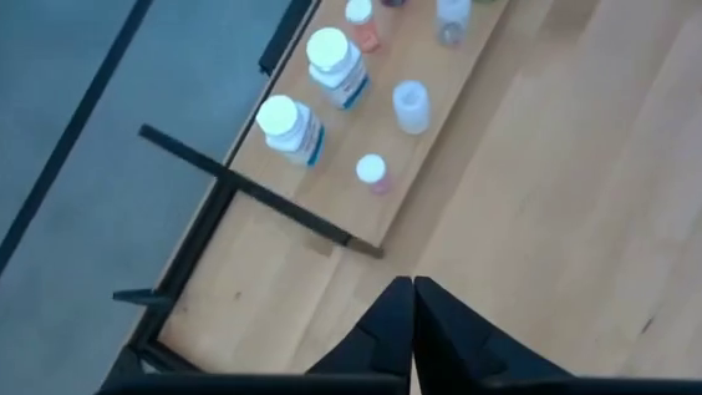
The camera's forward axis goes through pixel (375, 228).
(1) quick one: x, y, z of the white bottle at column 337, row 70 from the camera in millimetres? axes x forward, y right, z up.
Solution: 381, -36, 150
